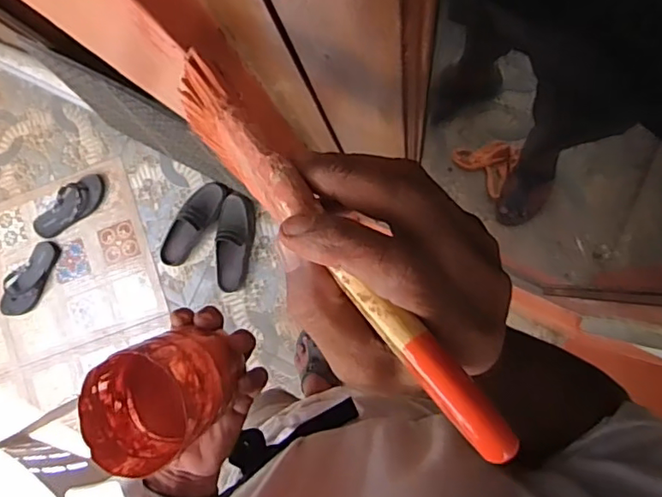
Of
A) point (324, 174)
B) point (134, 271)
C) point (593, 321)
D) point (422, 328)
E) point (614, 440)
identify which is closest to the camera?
point (422, 328)

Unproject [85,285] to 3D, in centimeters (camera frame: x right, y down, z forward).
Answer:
(-72.8, 11.0, 164.8)

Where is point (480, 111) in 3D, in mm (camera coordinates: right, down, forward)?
(384, -352, 1434)

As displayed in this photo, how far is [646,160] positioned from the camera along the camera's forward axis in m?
1.343

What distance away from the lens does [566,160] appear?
144.4 centimetres

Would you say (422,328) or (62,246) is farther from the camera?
(62,246)

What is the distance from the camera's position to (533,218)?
4.962 feet

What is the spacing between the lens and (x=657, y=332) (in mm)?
737

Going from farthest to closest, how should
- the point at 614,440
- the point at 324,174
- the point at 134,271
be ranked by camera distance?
1. the point at 134,271
2. the point at 614,440
3. the point at 324,174

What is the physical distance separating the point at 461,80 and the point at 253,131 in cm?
123.9

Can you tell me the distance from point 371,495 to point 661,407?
0.649 m

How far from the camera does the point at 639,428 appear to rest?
36.7cm

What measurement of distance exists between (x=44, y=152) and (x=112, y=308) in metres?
0.521

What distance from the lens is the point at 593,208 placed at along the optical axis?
144.2 cm

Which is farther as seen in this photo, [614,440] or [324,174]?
[614,440]

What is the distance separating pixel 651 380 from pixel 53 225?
5.161 feet

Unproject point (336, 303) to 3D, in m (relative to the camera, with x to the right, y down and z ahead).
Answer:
(0.002, 0.023, 0.230)

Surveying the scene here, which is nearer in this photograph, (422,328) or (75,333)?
(422,328)

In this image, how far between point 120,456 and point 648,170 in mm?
1358

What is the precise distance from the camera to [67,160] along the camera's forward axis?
167.0 centimetres

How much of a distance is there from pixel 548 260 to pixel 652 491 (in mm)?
1281

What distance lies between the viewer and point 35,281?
5.403ft

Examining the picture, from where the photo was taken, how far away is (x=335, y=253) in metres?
0.202
